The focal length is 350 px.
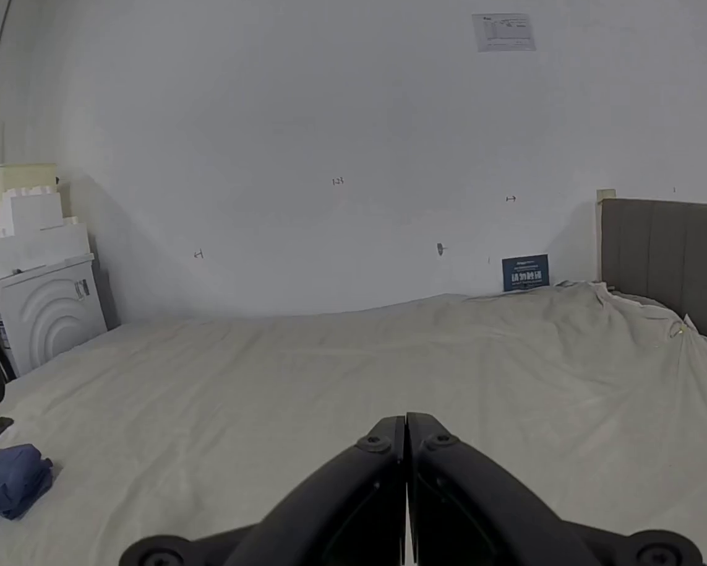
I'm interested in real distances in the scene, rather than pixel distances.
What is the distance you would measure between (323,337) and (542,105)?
1092 millimetres

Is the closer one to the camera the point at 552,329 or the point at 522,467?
the point at 522,467

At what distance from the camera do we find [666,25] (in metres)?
0.78

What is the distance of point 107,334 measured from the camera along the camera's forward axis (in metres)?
1.26

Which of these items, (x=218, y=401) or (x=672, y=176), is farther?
(x=672, y=176)

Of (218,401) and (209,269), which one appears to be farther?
(209,269)

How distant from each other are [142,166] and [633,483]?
6.107ft

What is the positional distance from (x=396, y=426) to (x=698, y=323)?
0.81m

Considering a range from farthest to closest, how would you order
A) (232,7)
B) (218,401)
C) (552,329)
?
(232,7) → (552,329) → (218,401)

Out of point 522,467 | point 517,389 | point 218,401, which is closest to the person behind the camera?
point 522,467

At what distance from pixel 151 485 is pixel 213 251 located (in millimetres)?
1067

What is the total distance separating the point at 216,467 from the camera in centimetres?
49.3

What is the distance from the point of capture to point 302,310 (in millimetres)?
1365

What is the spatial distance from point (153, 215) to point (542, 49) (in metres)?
1.73

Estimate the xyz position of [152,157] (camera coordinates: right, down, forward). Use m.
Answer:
(-0.914, -0.533, 1.356)

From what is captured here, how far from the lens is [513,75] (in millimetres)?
1016

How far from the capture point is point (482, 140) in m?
1.10

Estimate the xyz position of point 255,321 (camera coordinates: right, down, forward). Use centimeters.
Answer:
(-36.1, 14.0, 126.5)

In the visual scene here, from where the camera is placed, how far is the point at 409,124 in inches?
44.73

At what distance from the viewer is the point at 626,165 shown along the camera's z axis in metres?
1.00

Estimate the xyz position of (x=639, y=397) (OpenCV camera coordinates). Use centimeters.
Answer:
(45.3, 19.7, 41.9)

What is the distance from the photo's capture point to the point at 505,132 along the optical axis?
1.07 m

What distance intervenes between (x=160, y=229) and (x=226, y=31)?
0.89 metres
